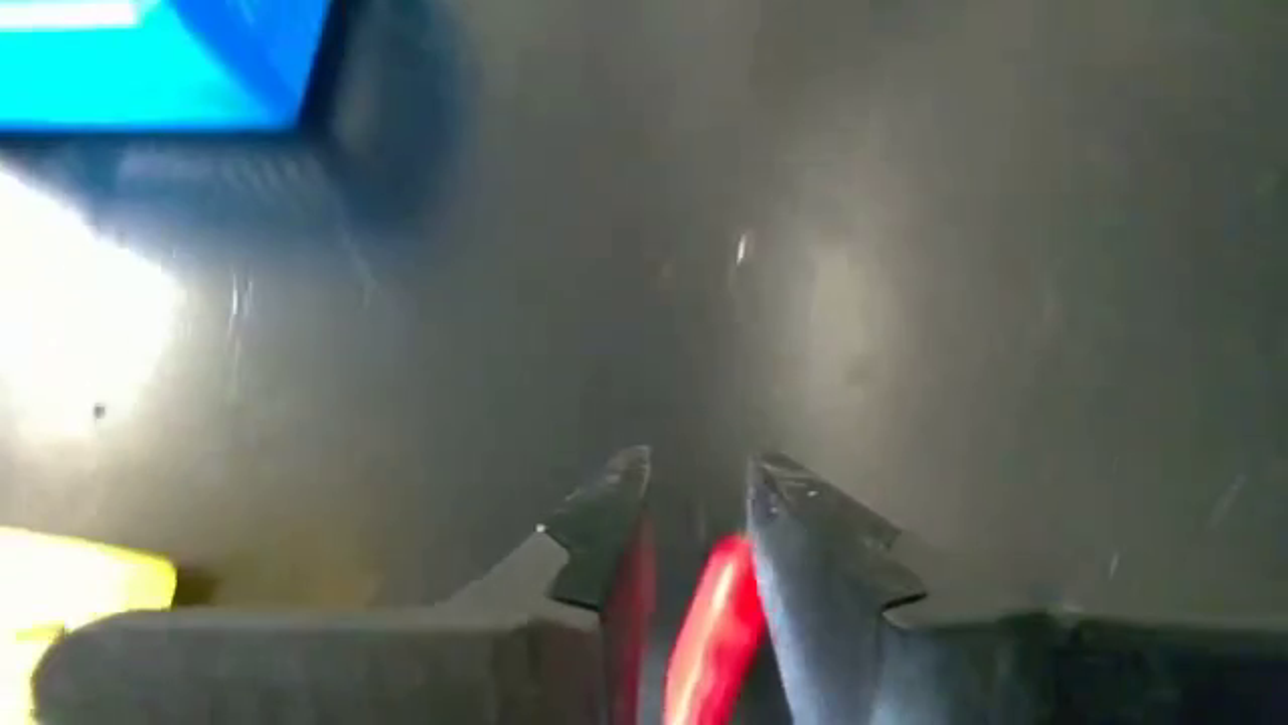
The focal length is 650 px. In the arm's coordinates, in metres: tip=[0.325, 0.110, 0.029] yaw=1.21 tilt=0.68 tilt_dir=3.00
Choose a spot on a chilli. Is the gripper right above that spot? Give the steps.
Chilli: pixel (703, 603)
Where the gripper would land: (723, 504)
Offset right in the image ≈ -0.004 m
Offset up in the image ≈ -0.021 m
Image right, in the arm's axes = (cos(yaw), sin(yaw)) = (cos(1.21), sin(1.21)) = (0.353, 0.936)
Image up, in the arm's axes = (-sin(yaw), cos(yaw)) = (-0.936, 0.353)
Move = offset right × image right + offset up × image up = -0.004 × (0.353, 0.936) + (-0.021) × (-0.936, 0.353) = (0.018, -0.011) m
Target = tip + move = (0.325, 0.110) + (0.018, -0.011) = (0.343, 0.099) m
Distance to move = √(0.018² + (-0.011)²) = 0.021 m
Lined up (within 0.02 m)? 0.021 ≥ 0.02, so no
